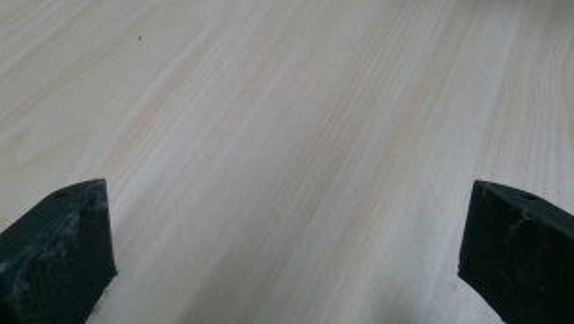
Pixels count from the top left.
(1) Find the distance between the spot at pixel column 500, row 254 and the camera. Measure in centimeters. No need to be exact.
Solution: ~9 cm
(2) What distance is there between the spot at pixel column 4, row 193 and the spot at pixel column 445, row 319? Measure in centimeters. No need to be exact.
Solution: ~15 cm
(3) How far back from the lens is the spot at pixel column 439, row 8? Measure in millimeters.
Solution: ~196 mm
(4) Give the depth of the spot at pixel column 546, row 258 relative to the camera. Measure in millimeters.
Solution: ~77 mm
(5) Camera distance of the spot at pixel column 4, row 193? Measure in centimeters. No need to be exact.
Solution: ~14 cm
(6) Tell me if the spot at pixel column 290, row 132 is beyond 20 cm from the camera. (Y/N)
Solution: N
